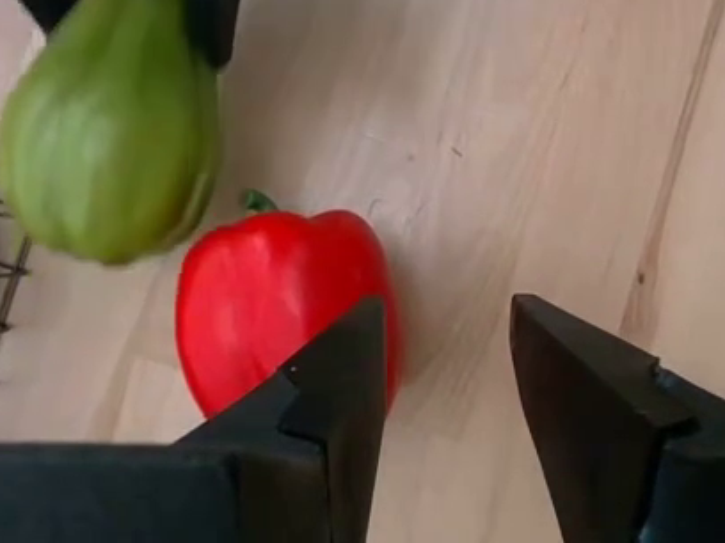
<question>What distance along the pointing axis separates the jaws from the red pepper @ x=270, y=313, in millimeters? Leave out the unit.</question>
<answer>57</answer>
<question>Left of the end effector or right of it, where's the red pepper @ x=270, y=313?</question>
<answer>left</answer>
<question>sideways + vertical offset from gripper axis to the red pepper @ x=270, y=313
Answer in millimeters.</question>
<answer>47 to the left, 27 down</answer>
